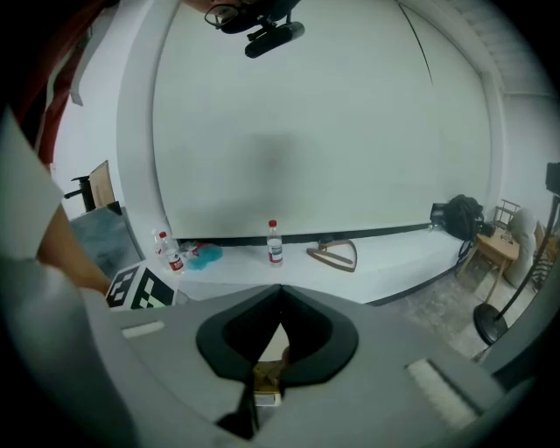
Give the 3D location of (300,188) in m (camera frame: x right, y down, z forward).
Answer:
(0.081, -0.150, 0.579)

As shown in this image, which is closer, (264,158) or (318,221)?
(264,158)

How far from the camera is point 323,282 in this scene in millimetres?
517

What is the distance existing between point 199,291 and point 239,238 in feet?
1.213

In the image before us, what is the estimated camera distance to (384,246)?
677mm

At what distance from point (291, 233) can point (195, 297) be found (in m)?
0.544

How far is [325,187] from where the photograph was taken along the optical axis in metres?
0.580

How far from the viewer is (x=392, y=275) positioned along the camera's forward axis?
0.505 m

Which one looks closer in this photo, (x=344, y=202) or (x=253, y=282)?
(x=253, y=282)

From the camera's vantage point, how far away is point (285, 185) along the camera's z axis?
1.874 feet

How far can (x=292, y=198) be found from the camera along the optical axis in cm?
59.5

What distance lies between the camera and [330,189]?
58.3 centimetres

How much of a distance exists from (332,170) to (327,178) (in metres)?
0.043

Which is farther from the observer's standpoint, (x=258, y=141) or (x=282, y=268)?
(x=282, y=268)

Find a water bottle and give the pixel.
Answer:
[276, 242]

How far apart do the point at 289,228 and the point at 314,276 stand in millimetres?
254

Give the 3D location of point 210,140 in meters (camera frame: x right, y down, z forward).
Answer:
(-0.313, -0.354, 0.476)

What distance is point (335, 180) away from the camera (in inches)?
22.35
